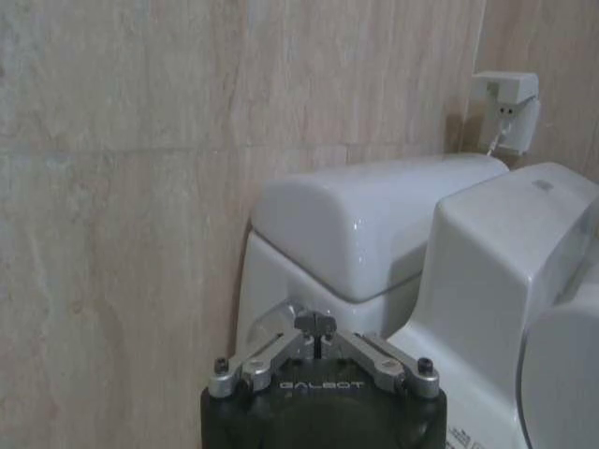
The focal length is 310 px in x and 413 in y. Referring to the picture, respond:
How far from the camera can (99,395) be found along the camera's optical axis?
279mm

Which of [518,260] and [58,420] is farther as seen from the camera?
[58,420]

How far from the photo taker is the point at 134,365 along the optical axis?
0.30 m

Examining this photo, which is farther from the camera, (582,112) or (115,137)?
(582,112)

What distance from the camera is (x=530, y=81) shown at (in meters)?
0.60

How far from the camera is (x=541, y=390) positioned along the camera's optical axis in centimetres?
17.1

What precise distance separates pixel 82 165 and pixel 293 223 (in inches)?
6.93

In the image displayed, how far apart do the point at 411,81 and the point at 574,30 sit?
15.06 inches

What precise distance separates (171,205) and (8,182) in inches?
4.50

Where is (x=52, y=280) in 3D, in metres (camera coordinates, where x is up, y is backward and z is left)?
(-0.030, -0.240, 0.200)

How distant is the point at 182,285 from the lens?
1.039ft

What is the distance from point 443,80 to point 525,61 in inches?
8.66

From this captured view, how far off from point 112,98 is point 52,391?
0.19 meters

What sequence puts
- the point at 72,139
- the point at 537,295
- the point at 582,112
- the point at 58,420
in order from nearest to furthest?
the point at 537,295
the point at 72,139
the point at 58,420
the point at 582,112

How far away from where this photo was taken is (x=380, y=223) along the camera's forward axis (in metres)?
0.26

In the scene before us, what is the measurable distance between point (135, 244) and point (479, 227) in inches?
11.10

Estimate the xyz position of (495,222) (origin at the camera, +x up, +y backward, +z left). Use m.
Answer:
(0.004, -0.205, -0.131)

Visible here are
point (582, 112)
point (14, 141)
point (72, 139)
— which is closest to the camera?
point (14, 141)

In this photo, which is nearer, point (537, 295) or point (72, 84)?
point (537, 295)

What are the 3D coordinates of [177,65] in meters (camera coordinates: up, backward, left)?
(0.112, -0.273, 0.114)

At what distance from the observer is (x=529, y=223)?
218 mm

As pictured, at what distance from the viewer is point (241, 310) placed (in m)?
0.35

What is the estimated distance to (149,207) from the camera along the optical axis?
28.0cm
